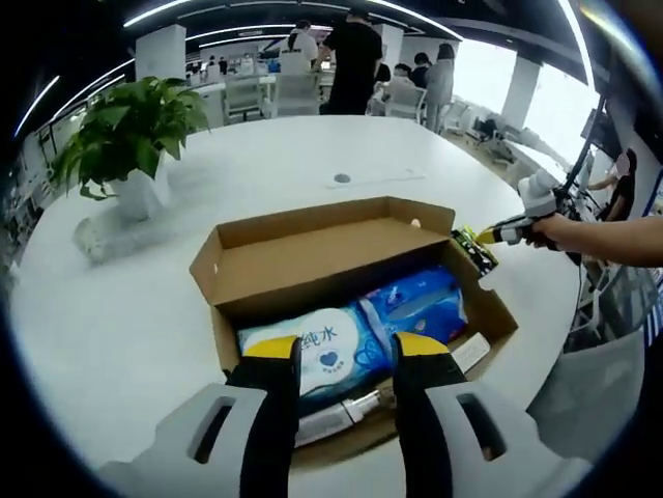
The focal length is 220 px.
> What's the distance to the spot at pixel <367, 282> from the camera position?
It's about 24.4 centimeters away.
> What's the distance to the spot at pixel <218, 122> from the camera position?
It's about 230.1 centimeters away.
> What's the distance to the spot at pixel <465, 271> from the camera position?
It's about 24.9 centimeters away.
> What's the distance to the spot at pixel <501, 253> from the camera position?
It's about 39.1 centimeters away.
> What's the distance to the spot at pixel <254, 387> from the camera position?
It's about 6.2 centimeters away.
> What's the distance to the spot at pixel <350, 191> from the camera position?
It's about 47.3 centimeters away.
